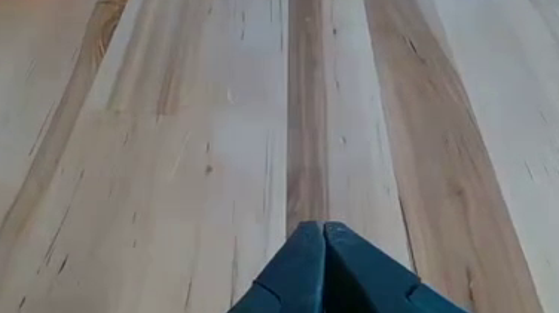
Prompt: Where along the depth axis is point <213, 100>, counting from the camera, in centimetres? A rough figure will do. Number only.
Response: 22

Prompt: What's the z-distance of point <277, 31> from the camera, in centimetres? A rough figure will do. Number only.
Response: 26

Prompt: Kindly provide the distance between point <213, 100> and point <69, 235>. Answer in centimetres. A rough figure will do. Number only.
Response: 8

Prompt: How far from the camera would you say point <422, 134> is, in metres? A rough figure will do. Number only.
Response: 0.21

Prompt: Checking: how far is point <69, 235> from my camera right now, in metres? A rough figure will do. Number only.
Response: 0.16

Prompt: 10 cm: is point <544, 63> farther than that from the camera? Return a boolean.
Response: true

